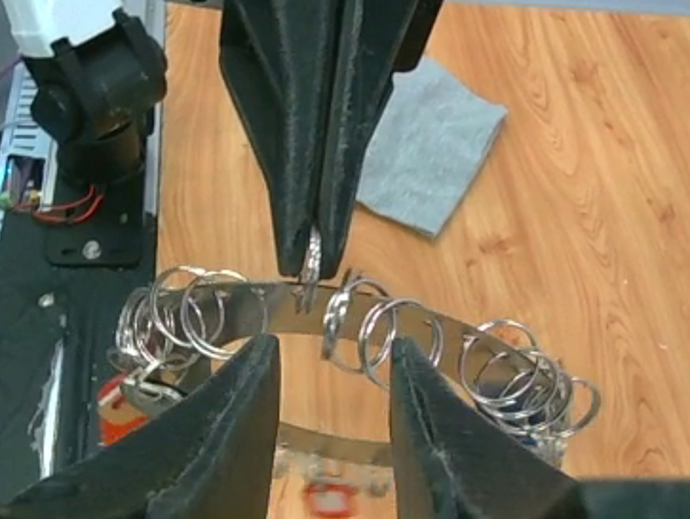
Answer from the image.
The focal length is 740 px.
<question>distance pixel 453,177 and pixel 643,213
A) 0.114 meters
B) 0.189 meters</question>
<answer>B) 0.189 meters</answer>
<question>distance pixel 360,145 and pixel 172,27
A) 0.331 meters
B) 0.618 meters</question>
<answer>B) 0.618 meters</answer>
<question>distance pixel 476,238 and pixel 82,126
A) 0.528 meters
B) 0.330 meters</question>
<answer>B) 0.330 meters</answer>
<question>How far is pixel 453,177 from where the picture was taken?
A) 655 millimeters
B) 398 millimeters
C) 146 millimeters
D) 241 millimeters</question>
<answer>A) 655 millimeters</answer>
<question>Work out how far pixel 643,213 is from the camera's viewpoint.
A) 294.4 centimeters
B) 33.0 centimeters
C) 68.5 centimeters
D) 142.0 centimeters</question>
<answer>C) 68.5 centimeters</answer>
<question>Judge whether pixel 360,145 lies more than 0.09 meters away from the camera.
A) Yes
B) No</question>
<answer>A) Yes</answer>
